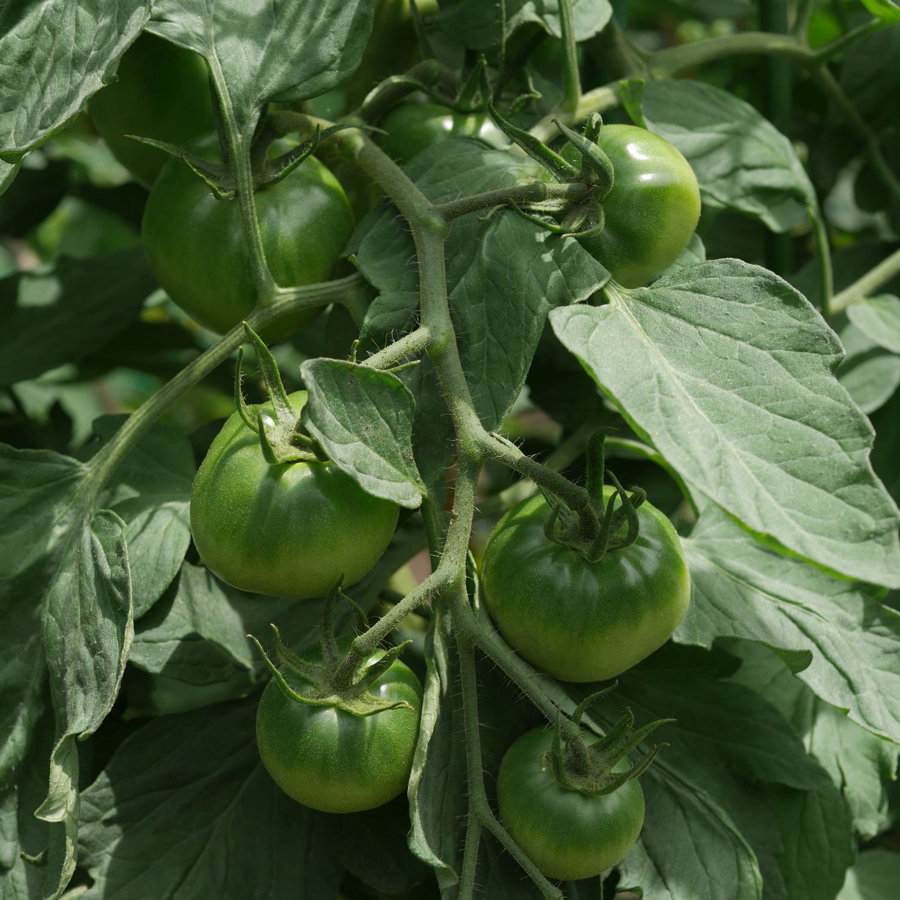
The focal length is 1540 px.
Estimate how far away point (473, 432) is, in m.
0.42
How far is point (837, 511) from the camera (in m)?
0.39
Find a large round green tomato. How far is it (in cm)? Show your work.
Pixel: (221, 245)
Edges: (147, 252), (352, 225)
Size in the image = sqrt((352 - 147)^2 + (252 - 225)^2) = 207 px
True size: about 6.3 cm
Distance from the camera = focal length * true size / size in the image = 1540 * 6.3 / 207 = 46.9 cm
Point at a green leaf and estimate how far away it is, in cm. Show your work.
Pixel: (477, 288)
Edges: (439, 477), (485, 147)
Size in the image = sqrt((485 - 439)^2 + (477 - 147)^2) = 333 px
True size: about 9.6 cm
Distance from the camera = focal length * true size / size in the image = 1540 * 9.6 / 333 = 44.4 cm
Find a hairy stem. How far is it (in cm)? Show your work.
Pixel: (201, 372)
Edges: (90, 465), (344, 278)
Size in the image = sqrt((344 - 90)^2 + (465 - 278)^2) = 315 px
True size: about 9.4 cm
Distance from the camera = focal length * true size / size in the image = 1540 * 9.4 / 315 = 46.0 cm
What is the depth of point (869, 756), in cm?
52.8
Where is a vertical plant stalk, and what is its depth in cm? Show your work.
Pixel: (244, 185)
Edges: (213, 54), (267, 302)
Size in the image = sqrt((267 - 213)^2 + (302 - 54)^2) = 254 px
True size: about 7.5 cm
Distance from the camera = focal length * true size / size in the image = 1540 * 7.5 / 254 = 45.5 cm
